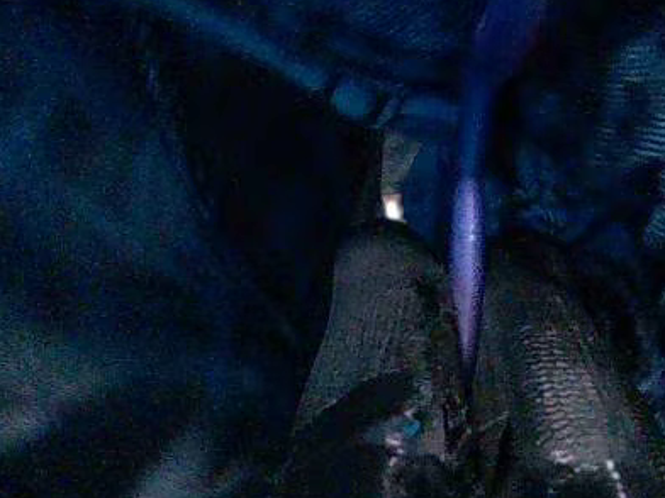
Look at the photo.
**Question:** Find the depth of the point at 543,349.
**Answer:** Roughly 2.5 inches.

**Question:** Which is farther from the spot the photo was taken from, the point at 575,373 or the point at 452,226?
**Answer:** The point at 452,226 is the farther one.

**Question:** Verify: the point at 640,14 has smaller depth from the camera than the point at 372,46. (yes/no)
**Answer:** Yes.

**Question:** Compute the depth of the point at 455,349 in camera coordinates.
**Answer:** It's about 2.7 inches away.

